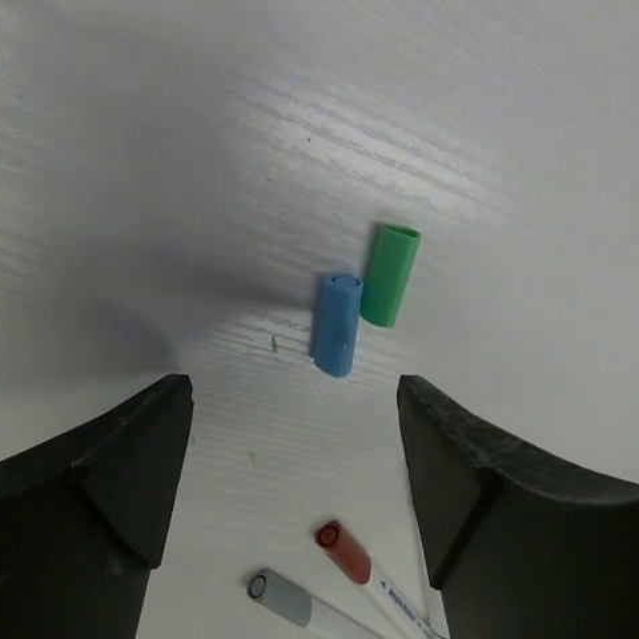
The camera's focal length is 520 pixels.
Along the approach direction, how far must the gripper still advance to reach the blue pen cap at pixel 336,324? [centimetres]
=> It's 2.0 centimetres.
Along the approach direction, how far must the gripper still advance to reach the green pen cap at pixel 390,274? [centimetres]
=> It's 3.0 centimetres.
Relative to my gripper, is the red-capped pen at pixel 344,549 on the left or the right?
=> Right.
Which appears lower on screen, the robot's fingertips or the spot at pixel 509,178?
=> In the picture, the robot's fingertips appear lower than the spot at pixel 509,178.
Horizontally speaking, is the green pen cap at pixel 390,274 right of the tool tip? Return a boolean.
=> True
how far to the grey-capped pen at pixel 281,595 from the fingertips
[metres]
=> roughly 0.110 metres
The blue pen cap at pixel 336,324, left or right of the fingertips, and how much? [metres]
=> Estimate: 0.013 metres to the right.
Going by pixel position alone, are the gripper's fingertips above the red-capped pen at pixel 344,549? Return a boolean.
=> True.
